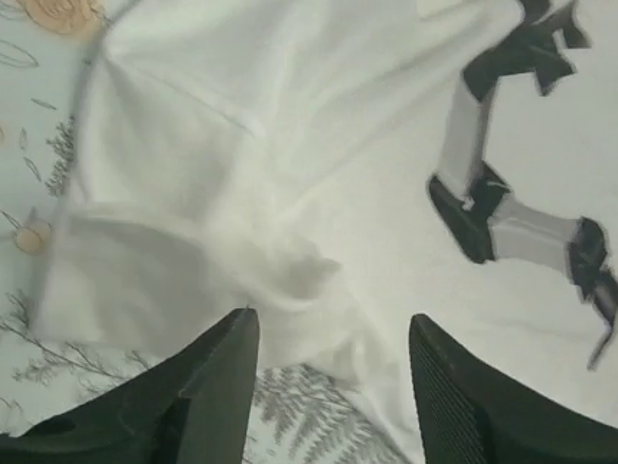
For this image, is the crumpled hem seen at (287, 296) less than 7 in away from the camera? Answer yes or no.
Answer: No.
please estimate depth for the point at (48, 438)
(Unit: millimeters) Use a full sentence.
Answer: In this image, the depth of the point at (48, 438) is roughly 67 mm.
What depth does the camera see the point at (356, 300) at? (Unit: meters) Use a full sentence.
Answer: Relative to the camera, the point at (356, 300) sits at a depth of 0.321 m.
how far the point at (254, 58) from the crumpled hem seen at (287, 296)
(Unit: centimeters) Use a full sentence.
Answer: The vector from the point at (254, 58) to the crumpled hem seen at (287, 296) has a length of 12.0 cm.
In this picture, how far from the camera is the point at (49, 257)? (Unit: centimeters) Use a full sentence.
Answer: Looking through the camera, the point at (49, 257) is about 23.7 cm away.
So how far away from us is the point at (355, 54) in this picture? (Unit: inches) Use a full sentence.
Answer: The point at (355, 54) has a depth from the camera of 12.6 in.
